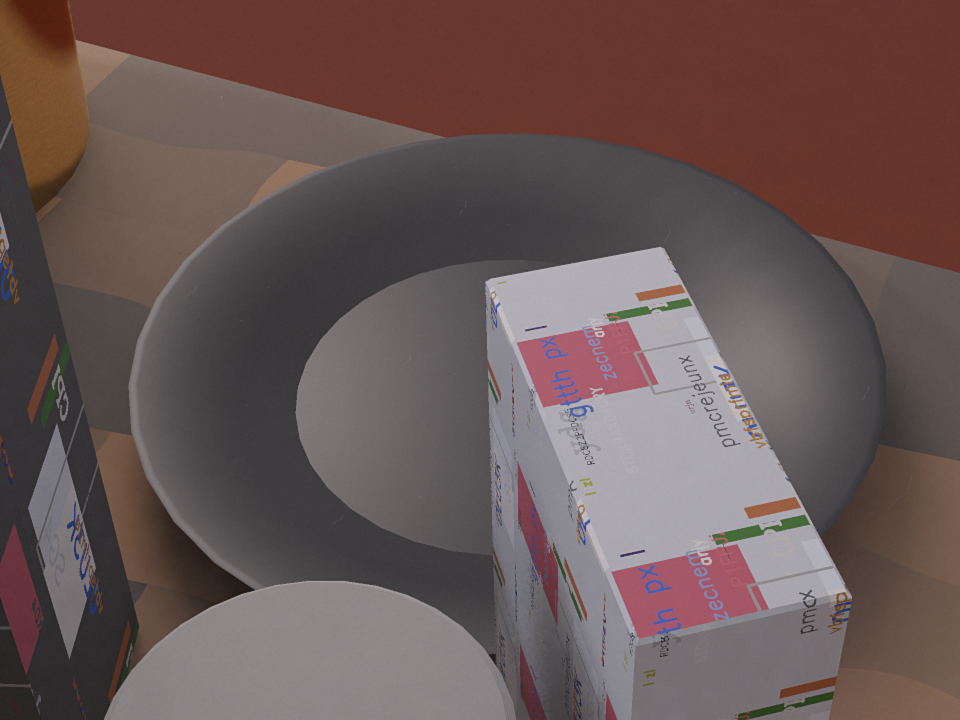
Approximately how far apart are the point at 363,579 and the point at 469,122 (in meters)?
1.645

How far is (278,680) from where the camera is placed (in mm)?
320

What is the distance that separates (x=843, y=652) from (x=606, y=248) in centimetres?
18.6

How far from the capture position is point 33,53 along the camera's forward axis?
626mm

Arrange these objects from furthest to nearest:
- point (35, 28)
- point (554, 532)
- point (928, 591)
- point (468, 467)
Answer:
point (35, 28) > point (468, 467) > point (928, 591) > point (554, 532)

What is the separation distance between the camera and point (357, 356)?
0.589 metres

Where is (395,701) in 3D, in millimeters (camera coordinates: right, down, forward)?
(-15, 62, 316)

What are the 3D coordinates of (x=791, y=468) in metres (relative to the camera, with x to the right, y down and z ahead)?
(0.096, 0.033, 0.532)

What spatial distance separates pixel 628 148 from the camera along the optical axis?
2.102 feet

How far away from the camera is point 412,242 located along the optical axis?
0.627 meters

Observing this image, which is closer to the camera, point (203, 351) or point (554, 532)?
point (554, 532)

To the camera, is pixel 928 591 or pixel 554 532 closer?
pixel 554 532

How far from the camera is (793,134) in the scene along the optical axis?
2.076 metres

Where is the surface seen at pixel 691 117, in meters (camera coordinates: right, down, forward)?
(0.258, -0.295, 2.107)

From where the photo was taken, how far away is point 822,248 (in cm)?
59.6

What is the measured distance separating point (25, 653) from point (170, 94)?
0.357 meters

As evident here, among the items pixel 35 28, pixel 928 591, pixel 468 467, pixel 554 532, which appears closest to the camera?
pixel 554 532

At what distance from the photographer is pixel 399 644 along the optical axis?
0.325 metres

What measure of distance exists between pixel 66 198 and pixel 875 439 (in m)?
0.323

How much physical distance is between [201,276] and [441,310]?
8.4 cm

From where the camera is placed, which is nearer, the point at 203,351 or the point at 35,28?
the point at 203,351

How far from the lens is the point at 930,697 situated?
48.6 centimetres

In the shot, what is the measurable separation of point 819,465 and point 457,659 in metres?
0.233
